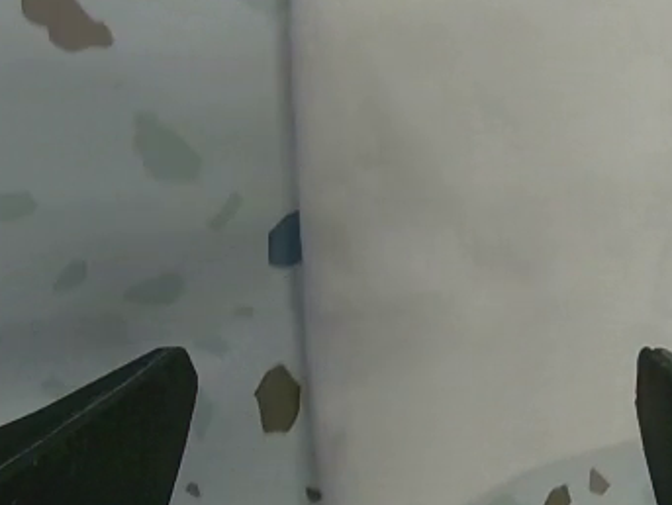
distance camera to point (647, 194): 23 cm
point (290, 502) distance from lens: 22 cm
viewer distance to point (584, 40): 21 cm
range to point (398, 241): 21 cm
camera depth of point (426, 206): 21 cm
point (122, 206) depth estimate: 18 cm
point (580, 83) range from camera: 21 cm
Euclidean distance point (584, 40) to point (426, 206): 7 cm
